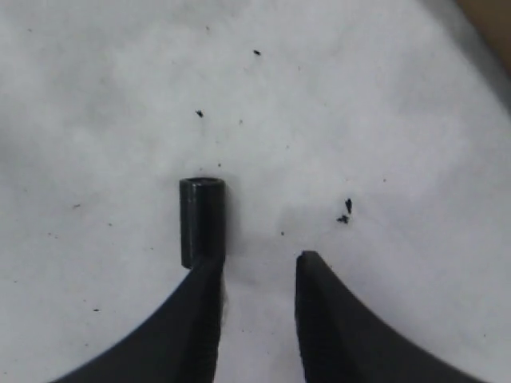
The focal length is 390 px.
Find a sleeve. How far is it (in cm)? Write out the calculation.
Location: (201, 219)
Endpoints: (180, 223), (225, 223)
Size in pixels = 225 − 180 = 45 px
Actual size ≈ 1.8 cm
Distance from the camera = focal length × actual size / size in pixels = 390 × 1.8 / 45 = 15.6 cm
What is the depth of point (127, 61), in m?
0.155
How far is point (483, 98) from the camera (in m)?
0.146
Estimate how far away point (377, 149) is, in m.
0.152
